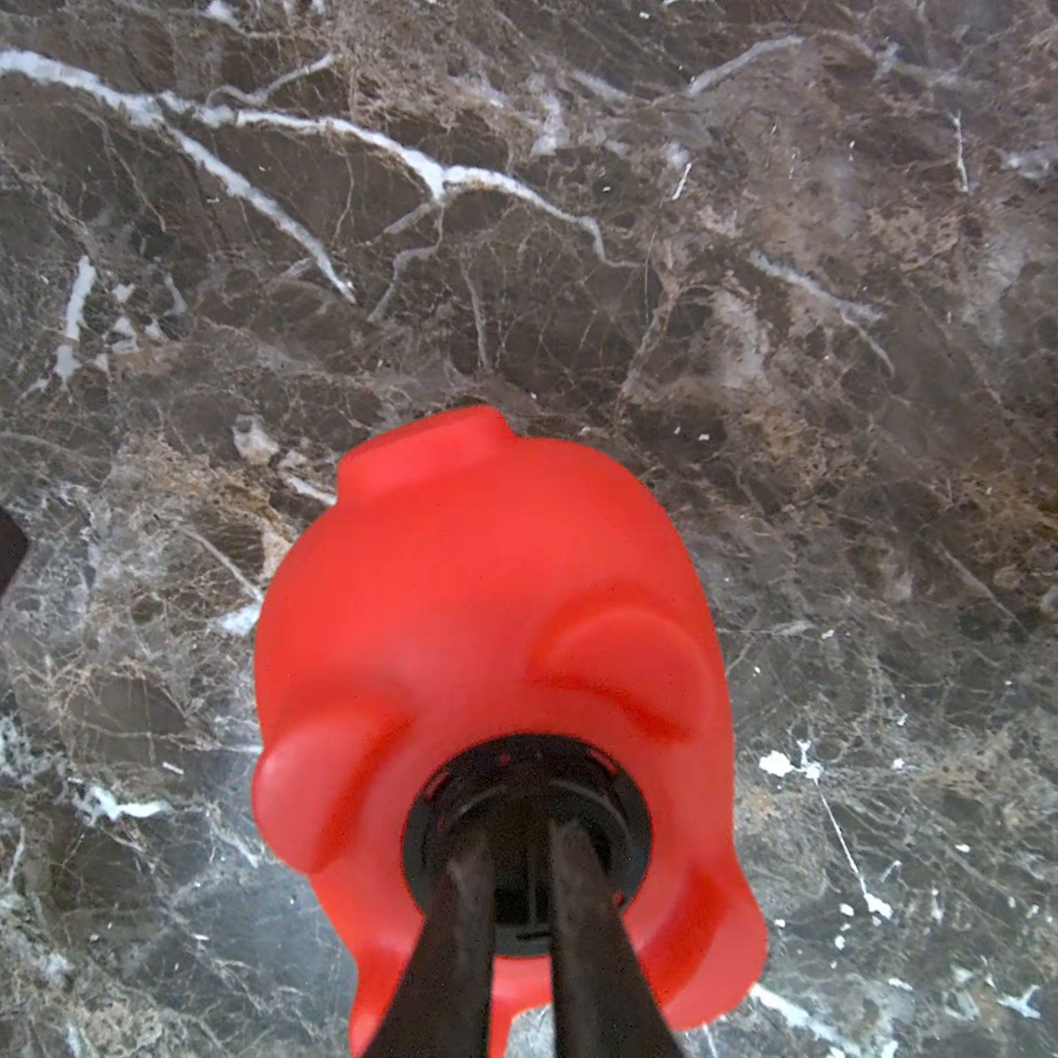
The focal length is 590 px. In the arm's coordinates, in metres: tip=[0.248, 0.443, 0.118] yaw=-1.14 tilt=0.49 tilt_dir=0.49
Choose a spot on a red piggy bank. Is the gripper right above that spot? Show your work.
Red piggy bank: pixel (482, 587)
Spot straight below the gripper: (524, 864)
Error right in the picture ≈ -0.007 m
Error up in the picture ≈ 0.042 m
Picture right, in the arm's axes = (cos(yaw), sin(yaw)) = (cos(-1.14), sin(-1.14)) = (0.418, -0.909)
Picture up, in the arm's axes = (-sin(yaw), cos(yaw)) = (0.909, 0.418)
Move = error right × picture right + error up × picture up = -0.007 × (0.418, -0.909) + 0.042 × (0.909, 0.418) = (0.035, 0.024) m
Target = tip + move = (0.248, 0.443) + (0.035, 0.024) = (0.283, 0.467) m
Distance to move = √(0.035² + 0.024²) = 0.042 m
Lined up (within 0.02 m)? 0.042 ≥ 0.02, so no
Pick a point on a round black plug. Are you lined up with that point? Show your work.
Round black plug: pixel (622, 816)
Spot straight below the gripper: (524, 864)
Error right in the picture ≈ 0.017 m
Error up in the picture ≈ 0.005 m
Picture right, in the arm's axes = (cos(yaw), sin(yaw)) = (cos(-1.14), sin(-1.14)) = (0.418, -0.909)
Picture up, in the arm's axes = (-sin(yaw), cos(yaw)) = (0.909, 0.418)
Move = error right × picture right + error up × picture up = 0.017 × (0.418, -0.909) + 0.005 × (0.909, 0.418) = (0.012, -0.013) m
Target = tip + move = (0.248, 0.443) + (0.012, -0.013) = (0.260, 0.430) m
Distance to move = √(0.012² + (-0.013)²) = 0.018 m
Lined up (within 0.02 m)? 0.018 < 0.02, so yes
